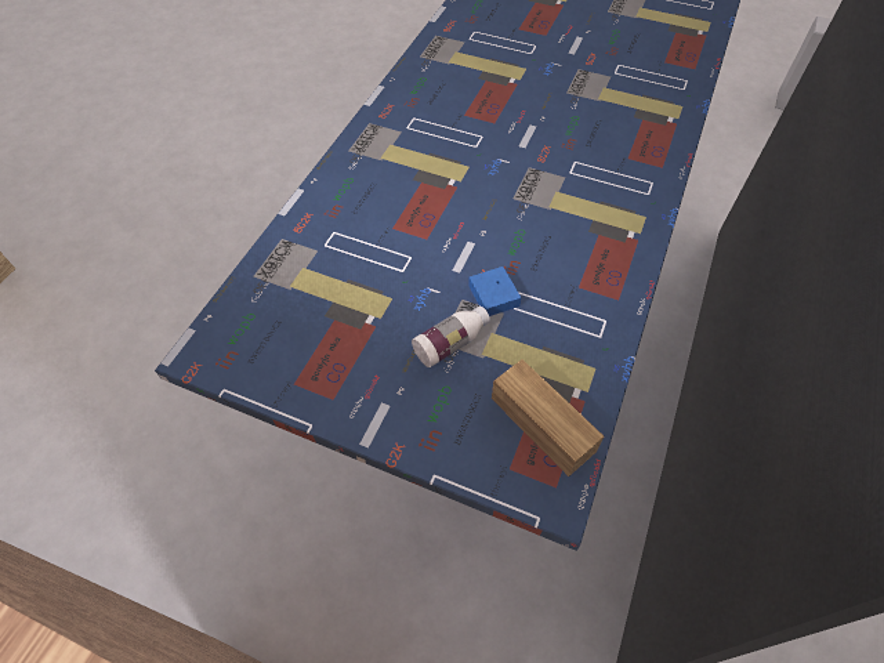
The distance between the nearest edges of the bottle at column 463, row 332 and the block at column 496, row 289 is 10 millimetres.
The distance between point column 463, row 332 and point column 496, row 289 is 113 millimetres.
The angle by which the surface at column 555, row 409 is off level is 0°.
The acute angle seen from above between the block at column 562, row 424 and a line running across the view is 50°.
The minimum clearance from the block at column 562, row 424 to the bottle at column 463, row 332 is 85 millimetres.
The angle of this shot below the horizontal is 56°.
